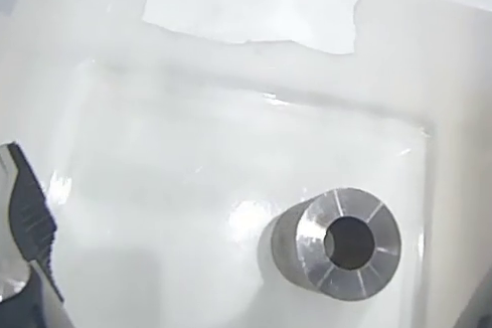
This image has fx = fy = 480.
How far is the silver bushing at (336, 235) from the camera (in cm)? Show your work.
Physical size: about 3.7 cm
Edges: (336, 188), (336, 298)
Size in the image = 298 - 188 = 110 px
Depth = focal length * physical size / size in the image = 480 * 3.7 / 110 = 16.1 cm
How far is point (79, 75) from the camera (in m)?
0.21
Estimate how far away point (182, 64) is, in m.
0.22
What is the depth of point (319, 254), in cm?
16.3
